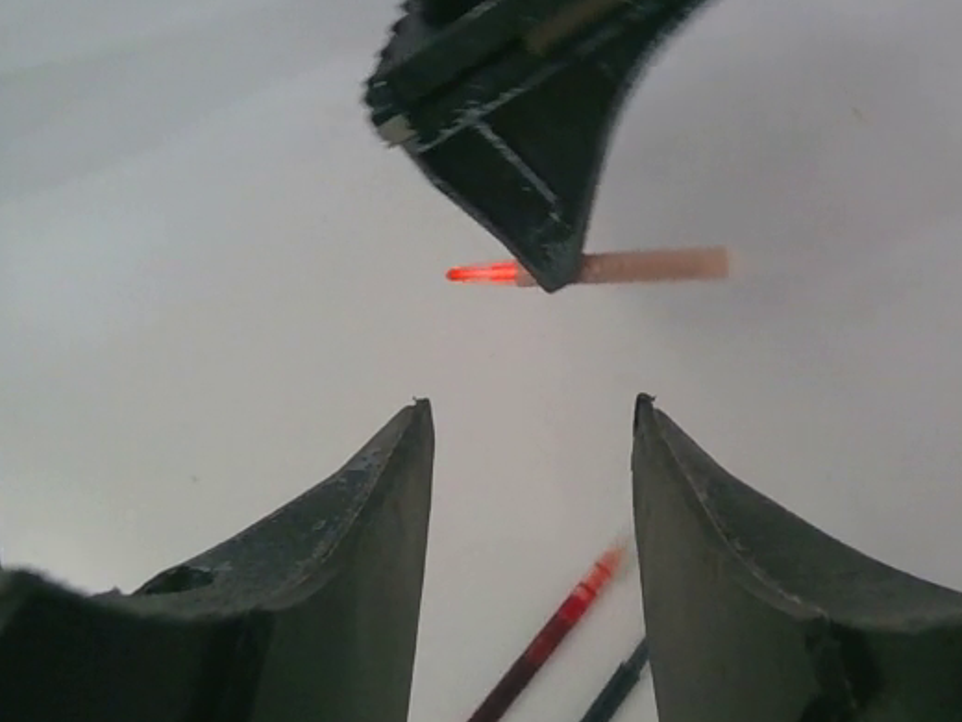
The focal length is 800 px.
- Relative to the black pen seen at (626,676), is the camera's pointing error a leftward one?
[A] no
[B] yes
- B
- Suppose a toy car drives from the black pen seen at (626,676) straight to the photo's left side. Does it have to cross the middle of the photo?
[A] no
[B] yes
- B
